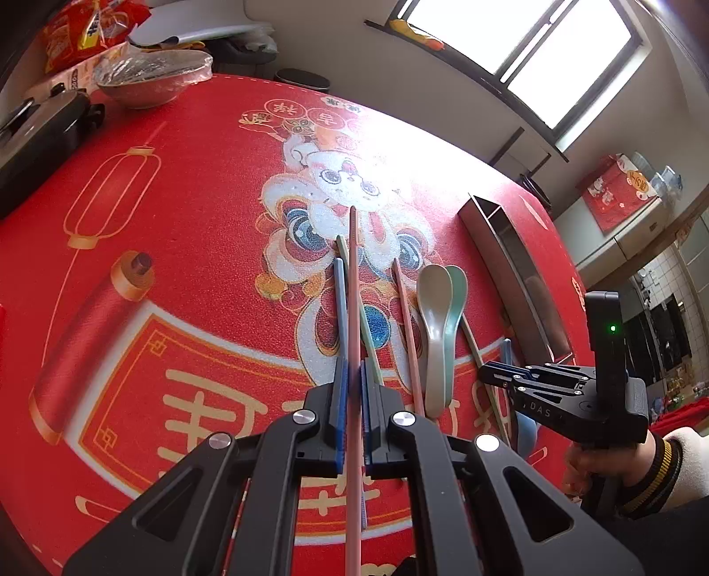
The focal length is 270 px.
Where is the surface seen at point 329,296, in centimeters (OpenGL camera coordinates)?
(-2.0, -0.1, -22.9)

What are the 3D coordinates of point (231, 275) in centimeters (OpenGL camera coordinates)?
(-9.5, 1.6, -20.2)

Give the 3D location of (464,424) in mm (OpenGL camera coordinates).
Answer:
(104, -120, -219)

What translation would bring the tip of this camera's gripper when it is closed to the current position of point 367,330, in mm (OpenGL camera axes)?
(13, 6, -91)

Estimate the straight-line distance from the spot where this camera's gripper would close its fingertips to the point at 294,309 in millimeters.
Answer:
95

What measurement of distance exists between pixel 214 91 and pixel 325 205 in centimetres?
33.5

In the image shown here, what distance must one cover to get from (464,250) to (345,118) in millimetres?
315

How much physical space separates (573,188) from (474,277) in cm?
212.5

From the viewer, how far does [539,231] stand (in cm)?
57.1

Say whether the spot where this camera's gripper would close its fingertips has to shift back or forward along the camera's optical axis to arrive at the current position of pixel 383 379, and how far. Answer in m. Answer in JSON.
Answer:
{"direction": "forward", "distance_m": 0.081}

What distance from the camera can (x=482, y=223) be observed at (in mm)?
353

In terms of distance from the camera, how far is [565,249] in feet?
2.08

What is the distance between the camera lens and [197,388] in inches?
6.01

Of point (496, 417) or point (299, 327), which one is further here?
point (496, 417)

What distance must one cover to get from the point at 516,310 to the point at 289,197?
30.8cm

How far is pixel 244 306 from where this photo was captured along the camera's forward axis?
0.20 metres

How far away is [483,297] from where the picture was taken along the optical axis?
1.047 feet

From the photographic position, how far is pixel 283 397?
0.572ft

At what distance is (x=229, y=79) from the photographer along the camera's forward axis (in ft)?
1.22

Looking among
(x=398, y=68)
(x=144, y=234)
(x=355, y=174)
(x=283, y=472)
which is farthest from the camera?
(x=398, y=68)

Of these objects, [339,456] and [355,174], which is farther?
[355,174]

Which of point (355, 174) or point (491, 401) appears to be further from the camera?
point (355, 174)

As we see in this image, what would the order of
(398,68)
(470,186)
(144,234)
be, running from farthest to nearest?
(398,68) → (470,186) → (144,234)

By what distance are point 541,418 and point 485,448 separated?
0.14m

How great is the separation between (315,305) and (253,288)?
0.169ft

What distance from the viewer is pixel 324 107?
1.377ft

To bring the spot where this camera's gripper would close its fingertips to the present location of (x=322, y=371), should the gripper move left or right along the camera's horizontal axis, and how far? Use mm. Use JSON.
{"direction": "left", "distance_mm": 22}
